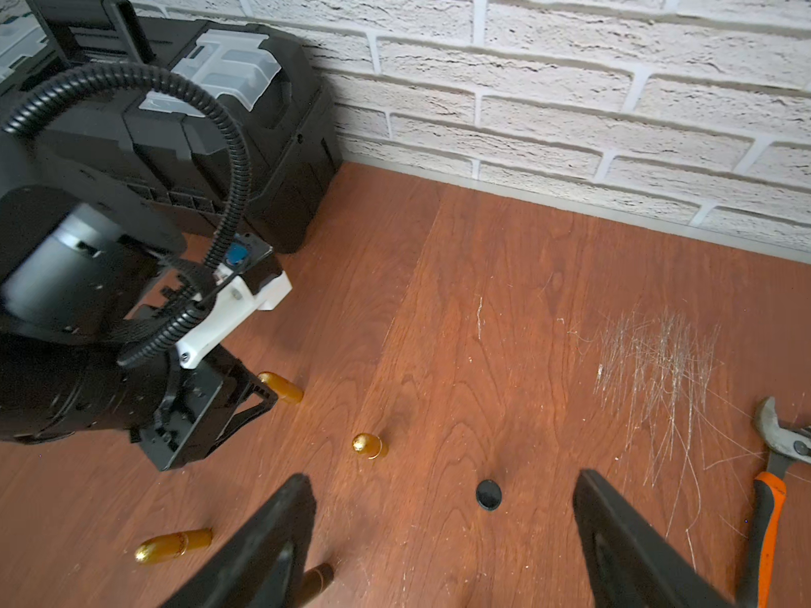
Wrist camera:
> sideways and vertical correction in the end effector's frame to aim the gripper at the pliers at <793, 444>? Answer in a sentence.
Go 321mm right and 168mm down.
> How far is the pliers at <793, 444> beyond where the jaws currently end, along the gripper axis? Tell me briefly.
Roughly 170mm.
